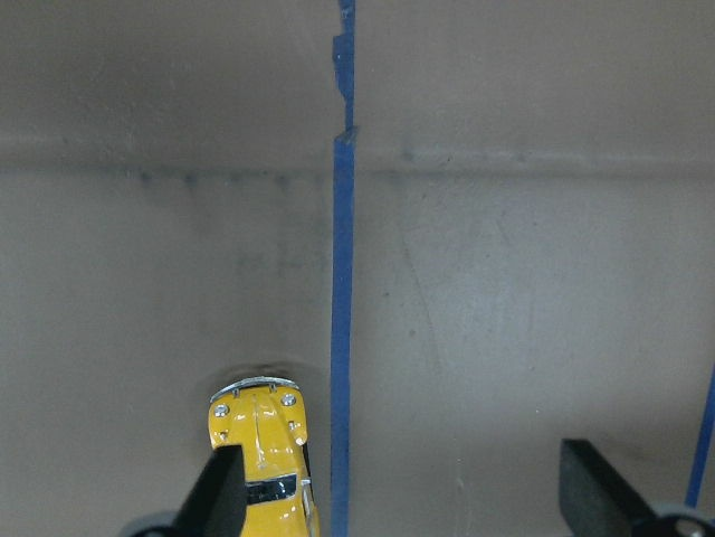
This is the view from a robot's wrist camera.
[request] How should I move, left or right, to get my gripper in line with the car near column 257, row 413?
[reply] left
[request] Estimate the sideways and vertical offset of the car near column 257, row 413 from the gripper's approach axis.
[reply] left: 0.062 m and down: 0.020 m
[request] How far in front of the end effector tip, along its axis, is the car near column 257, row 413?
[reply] 0.091 m
